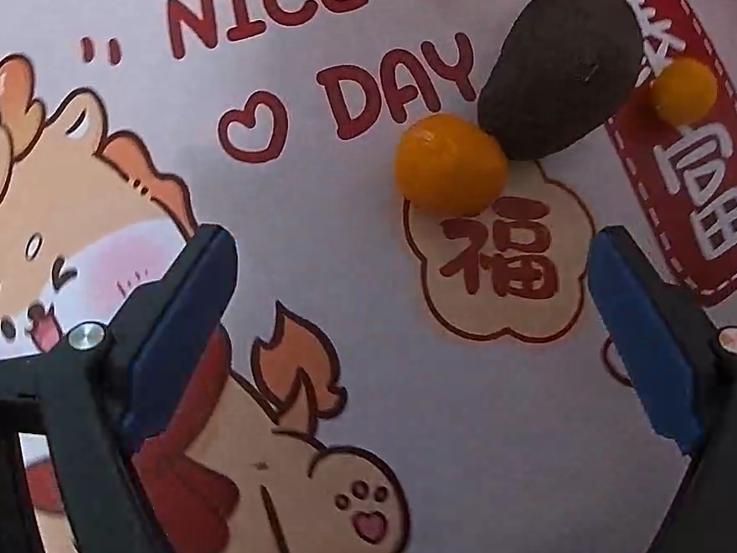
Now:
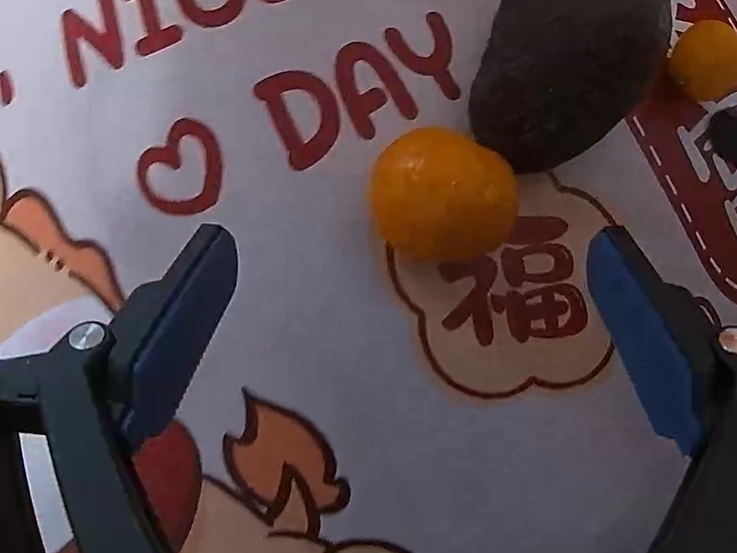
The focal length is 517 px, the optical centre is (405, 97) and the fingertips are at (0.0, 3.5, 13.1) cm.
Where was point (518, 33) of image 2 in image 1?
[518, 55]
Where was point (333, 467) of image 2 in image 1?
[337, 377]
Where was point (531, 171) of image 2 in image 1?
[520, 159]
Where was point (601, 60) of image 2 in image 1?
[582, 83]
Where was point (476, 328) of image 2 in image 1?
[466, 279]
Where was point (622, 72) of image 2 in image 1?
[598, 94]
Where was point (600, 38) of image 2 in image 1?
[581, 67]
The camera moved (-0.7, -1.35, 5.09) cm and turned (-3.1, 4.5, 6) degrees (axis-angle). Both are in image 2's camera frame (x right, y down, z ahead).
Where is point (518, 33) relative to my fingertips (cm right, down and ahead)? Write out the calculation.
Same point in image 1: (518, 55)
Lens distortion: small
Corrected for the turn = (518, 55) rotated by (3.1, -4.5, -6) degrees = (470, 18)
Shift in x = 470 - 518 = -48 px
Pixels from centre = 470 - 405 = 65 px
Depth = (focal length * move right - pixels from centre * move ahead) / shift = (517 * (-0.7) - 65 * 5.09) / (-48) = (-361.9 - 330.85) / (-48) = -692.75 / (-48) = 14.4 cm
Right of the camera = (x - centre x) * depth / focal length = (518 - 405) * 14.4 / 517 = 3.1 cm
Down from the camera = (y - centre y) * depth / focal length = (33 - 97) * 14.4 / 517 = -1.8 cm
Offset = (right, down, depth) - fingertips = (3.1, -1.8, 14.4) - (0.0, 3.5, 13.1) = (3.1, -5.3, 1.3) cm
Between the fingers? no
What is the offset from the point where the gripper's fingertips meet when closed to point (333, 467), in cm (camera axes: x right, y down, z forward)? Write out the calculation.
Same point in image 1: (337, 377)
Lens distortion: too large to triangulate
Estimated depth ≈ 12.8 cm
Right of the camera ≈ -2.2 cm
Down from the camera ≈ 11.4 cm
Offset = (right, down, depth) - fingertips = (-2.2, 11.4, 12.8) - (0.0, 3.5, 13.1) = (-2.2, 7.9, -0.3) cm
Between the fingers? no
